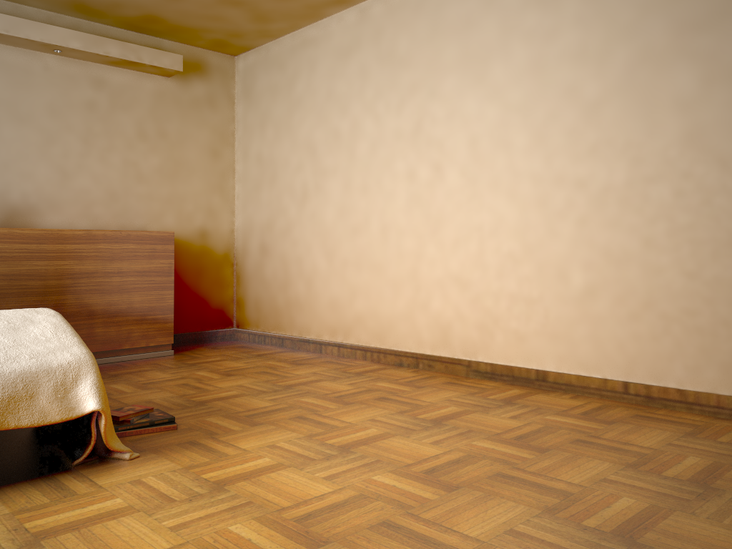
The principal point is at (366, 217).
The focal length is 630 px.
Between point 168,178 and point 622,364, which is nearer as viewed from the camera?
point 622,364

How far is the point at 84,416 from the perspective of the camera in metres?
2.21

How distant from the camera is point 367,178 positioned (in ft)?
14.1

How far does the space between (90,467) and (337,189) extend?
272cm

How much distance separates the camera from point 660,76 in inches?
115

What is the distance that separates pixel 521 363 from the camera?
3399 mm

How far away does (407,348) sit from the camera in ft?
13.1

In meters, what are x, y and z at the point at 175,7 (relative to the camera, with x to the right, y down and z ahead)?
(-1.35, -1.49, 4.47)

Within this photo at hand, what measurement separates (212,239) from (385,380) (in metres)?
2.38

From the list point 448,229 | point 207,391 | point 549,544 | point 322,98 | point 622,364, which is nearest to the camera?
point 549,544

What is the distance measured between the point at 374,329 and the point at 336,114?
1.56 metres

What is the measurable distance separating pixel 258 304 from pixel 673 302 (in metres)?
3.29

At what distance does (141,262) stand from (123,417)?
2076 mm

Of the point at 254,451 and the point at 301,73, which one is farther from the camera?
the point at 301,73

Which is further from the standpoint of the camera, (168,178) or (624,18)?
(168,178)

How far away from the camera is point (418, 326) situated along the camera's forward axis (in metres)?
3.94

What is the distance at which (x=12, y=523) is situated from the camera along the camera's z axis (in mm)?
1681

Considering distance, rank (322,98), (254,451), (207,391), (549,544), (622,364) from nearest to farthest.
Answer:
(549,544)
(254,451)
(622,364)
(207,391)
(322,98)

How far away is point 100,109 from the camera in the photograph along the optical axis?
473 centimetres

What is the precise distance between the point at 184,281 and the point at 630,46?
3707mm

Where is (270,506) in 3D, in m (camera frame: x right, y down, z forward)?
(-0.27, 0.81, 1.78)

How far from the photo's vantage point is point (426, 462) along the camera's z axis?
215 centimetres

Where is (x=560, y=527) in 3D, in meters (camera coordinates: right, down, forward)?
(0.50, 0.80, 1.62)
